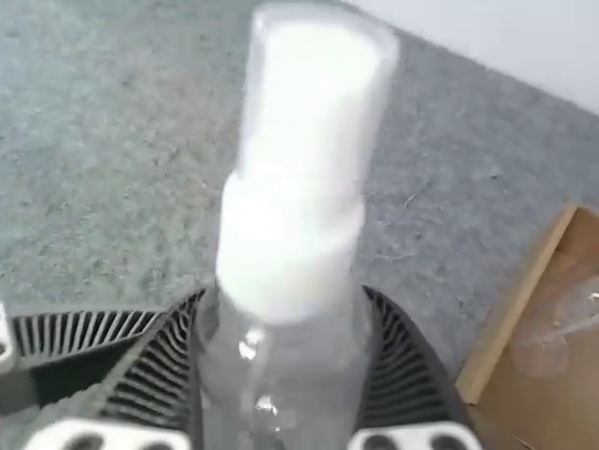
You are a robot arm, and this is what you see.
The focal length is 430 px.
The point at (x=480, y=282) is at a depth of 34.9 centimeters.
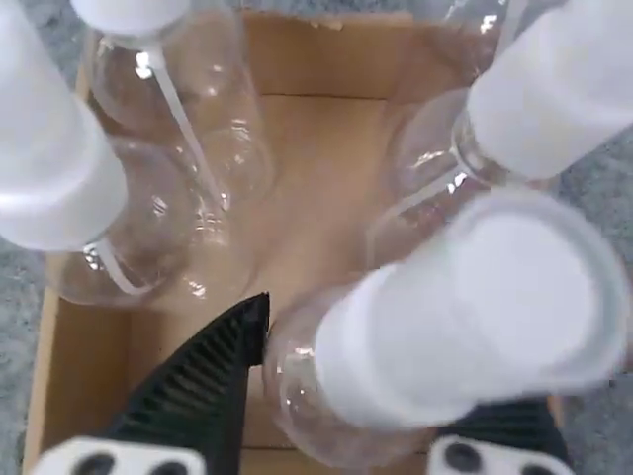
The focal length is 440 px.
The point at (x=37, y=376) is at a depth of 13.2 centimeters.
